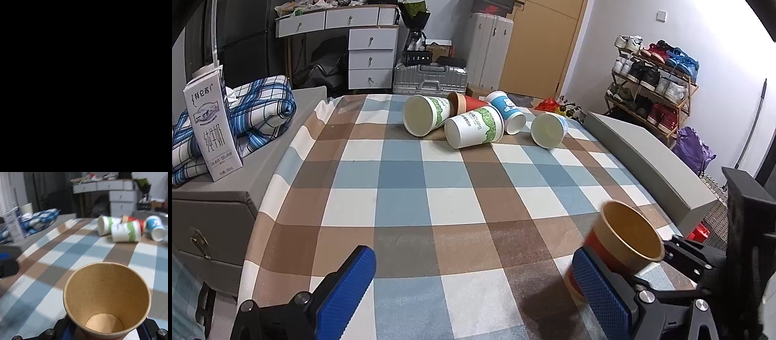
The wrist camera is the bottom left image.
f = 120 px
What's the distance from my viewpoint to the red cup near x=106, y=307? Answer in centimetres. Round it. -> It's roughly 14 centimetres from the lens.
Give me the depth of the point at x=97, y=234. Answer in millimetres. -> Somewhere near 435 millimetres.
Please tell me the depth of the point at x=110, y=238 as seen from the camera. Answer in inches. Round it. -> 15 inches.
